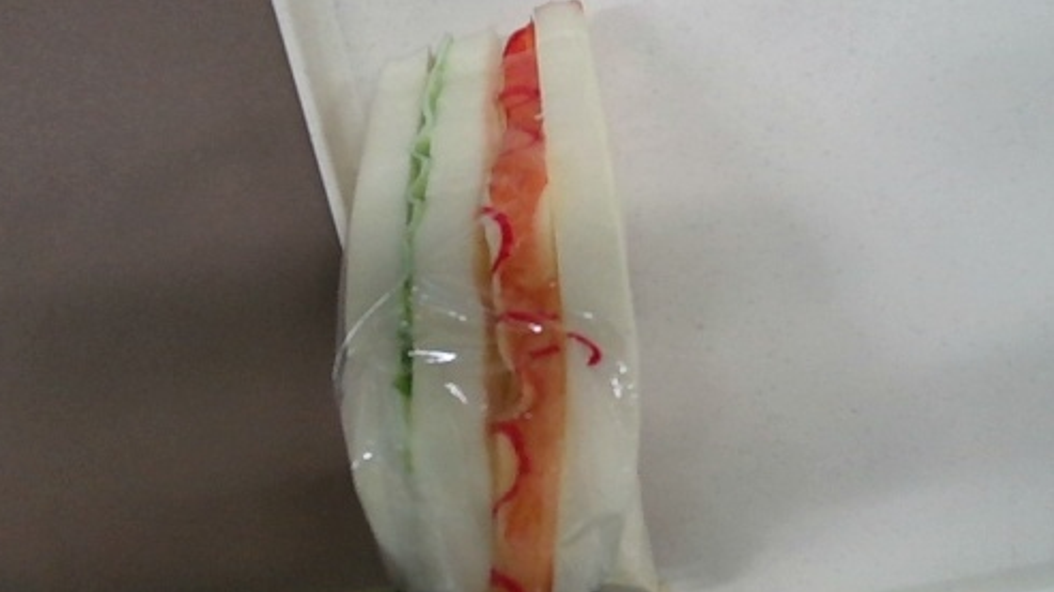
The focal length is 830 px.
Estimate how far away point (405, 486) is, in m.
0.12
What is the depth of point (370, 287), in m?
0.14
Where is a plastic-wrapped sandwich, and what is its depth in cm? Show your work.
Pixel: (488, 360)
Edges: (340, 376), (632, 337)
Size in pixels = sqrt((632 - 340)^2 + (376 - 337)^2) = 295 px
Physical size: about 4.8 cm
Depth = focal length * physical size / size in pixels = 830 * 4.8 / 295 = 13.5 cm
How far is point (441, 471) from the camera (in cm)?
12.2
